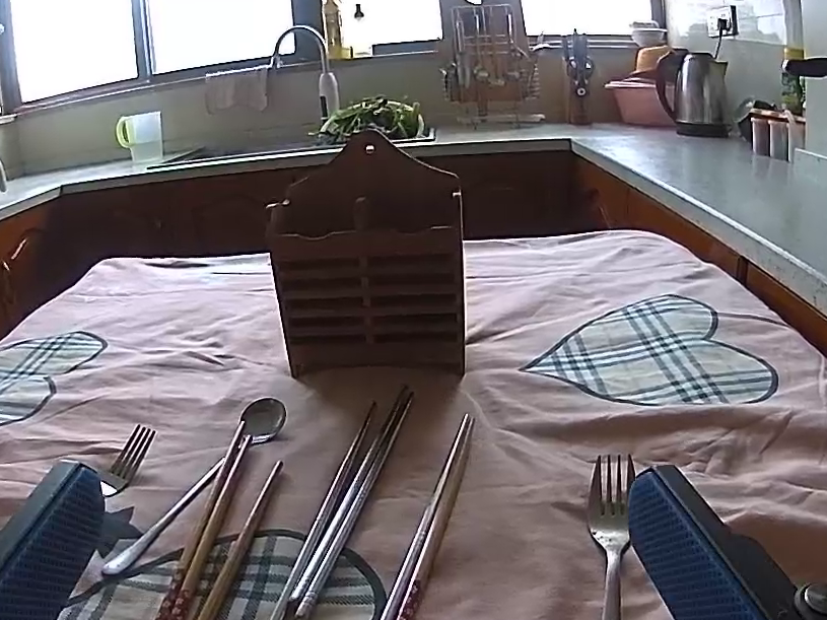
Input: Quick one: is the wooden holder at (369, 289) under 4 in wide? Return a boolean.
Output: false
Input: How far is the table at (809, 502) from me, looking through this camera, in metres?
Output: The camera is 0.253 m from the table at (809, 502).
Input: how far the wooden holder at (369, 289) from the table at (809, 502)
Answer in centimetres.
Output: My estimate is 33.4 cm.
